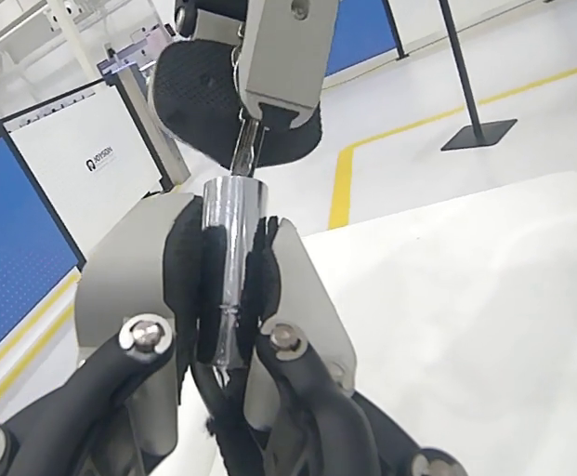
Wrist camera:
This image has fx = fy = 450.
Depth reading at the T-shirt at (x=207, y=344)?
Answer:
T-shirt not visible
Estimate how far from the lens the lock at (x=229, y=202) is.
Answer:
0.4 ft
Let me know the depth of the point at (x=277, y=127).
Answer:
0.4 ft
